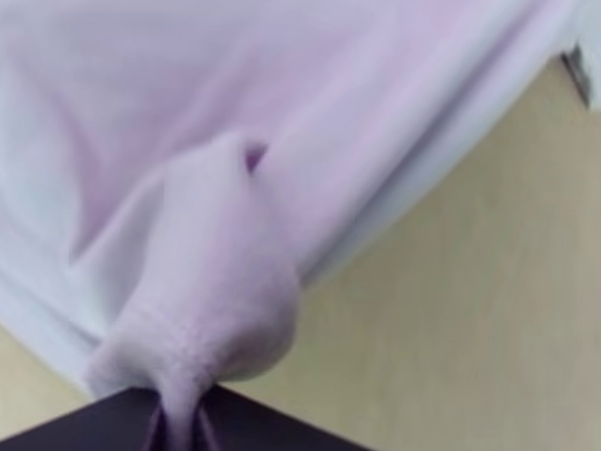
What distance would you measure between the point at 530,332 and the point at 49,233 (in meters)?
0.249

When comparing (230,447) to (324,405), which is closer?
(230,447)

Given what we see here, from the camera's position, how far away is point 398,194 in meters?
0.250

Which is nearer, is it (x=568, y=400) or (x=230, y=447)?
(x=230, y=447)

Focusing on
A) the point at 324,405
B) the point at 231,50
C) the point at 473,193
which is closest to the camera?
the point at 324,405

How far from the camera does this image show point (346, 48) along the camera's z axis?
0.264 m

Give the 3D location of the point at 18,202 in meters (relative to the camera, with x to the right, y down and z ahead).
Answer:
(-0.111, -0.010, 0.183)

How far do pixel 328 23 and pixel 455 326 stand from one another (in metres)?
0.170

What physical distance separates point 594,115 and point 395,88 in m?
0.221

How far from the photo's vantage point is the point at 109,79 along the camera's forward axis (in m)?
0.216

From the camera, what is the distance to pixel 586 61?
36.7cm

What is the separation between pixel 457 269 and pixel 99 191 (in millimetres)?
177

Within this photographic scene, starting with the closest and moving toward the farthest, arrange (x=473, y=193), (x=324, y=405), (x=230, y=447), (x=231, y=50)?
1. (x=230, y=447)
2. (x=324, y=405)
3. (x=231, y=50)
4. (x=473, y=193)

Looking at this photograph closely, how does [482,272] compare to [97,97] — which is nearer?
[97,97]

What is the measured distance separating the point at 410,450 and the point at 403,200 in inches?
4.66

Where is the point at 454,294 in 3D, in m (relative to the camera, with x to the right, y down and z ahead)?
(0.079, 0.034, 0.253)

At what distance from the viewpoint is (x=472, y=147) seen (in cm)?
28.9

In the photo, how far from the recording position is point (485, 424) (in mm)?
239

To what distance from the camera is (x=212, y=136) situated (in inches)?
8.70

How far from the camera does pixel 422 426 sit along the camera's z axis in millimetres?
226

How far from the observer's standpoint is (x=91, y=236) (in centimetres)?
18.6

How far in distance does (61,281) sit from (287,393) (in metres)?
0.101

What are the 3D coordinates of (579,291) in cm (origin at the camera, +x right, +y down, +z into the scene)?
(18.2, 3.8, 29.4)
